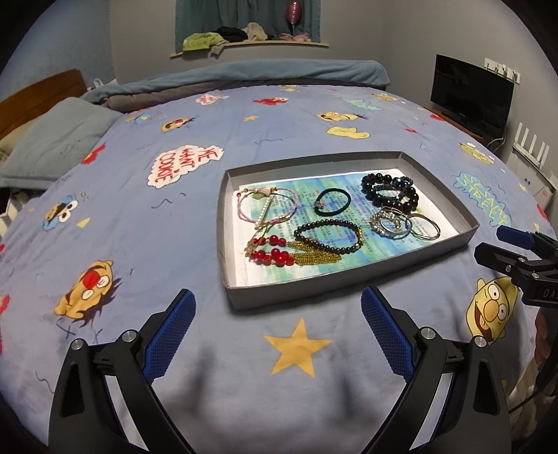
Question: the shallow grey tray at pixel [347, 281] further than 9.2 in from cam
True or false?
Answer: false

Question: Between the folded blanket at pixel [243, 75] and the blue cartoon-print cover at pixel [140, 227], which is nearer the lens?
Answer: blue cartoon-print cover

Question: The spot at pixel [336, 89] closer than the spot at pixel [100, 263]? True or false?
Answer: false

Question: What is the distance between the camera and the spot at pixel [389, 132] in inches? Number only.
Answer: 17.9

